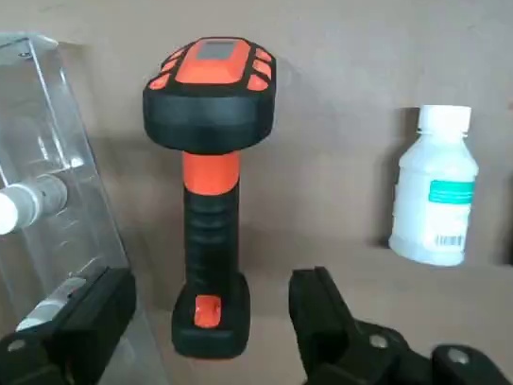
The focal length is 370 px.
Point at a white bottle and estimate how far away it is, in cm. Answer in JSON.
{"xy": [434, 197], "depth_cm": 22.3}
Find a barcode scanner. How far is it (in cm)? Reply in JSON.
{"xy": [210, 168], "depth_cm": 19.1}
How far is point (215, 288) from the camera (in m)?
0.21
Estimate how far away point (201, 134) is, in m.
0.17
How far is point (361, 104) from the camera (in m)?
0.26
